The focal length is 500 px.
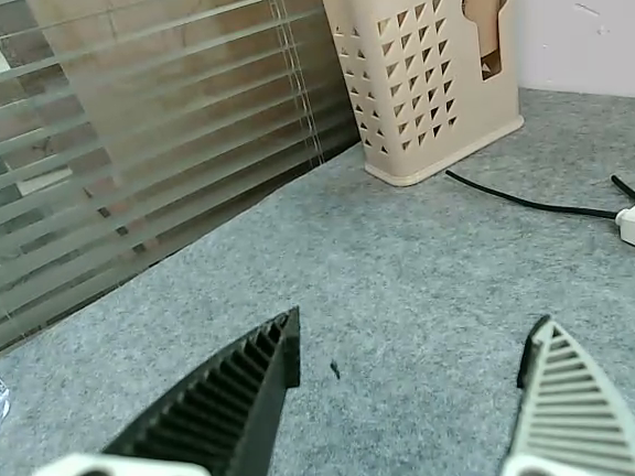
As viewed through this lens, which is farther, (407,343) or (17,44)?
(17,44)

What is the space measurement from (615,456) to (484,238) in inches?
11.70

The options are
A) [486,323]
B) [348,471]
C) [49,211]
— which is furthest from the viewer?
[49,211]

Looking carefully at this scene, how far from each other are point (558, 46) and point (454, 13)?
0.738 feet

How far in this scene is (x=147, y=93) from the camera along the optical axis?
507mm

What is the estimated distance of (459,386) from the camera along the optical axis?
10.02 inches

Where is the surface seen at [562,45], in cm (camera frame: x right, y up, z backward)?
(28.0, 22.0, -57.9)

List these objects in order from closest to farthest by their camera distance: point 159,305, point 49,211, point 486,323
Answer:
1. point 486,323
2. point 159,305
3. point 49,211

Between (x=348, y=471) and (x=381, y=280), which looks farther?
(x=381, y=280)

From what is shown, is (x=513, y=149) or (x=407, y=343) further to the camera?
(x=513, y=149)

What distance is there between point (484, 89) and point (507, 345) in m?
0.29

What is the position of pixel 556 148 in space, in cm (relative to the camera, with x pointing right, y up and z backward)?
(21.5, 8.1, -45.6)

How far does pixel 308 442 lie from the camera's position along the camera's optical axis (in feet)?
0.81

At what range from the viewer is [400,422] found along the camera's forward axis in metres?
0.24

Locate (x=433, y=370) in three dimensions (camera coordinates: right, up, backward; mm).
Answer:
(62, -71, -268)

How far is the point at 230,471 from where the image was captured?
81 mm

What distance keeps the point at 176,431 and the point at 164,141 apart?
48.2 cm

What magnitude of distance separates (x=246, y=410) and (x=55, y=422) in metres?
0.26

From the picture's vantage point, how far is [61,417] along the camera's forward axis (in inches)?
11.96

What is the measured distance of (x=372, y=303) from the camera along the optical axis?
328mm

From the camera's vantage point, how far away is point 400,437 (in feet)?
0.78

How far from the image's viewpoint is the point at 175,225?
0.55 meters

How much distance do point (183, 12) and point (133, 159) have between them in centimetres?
15.5
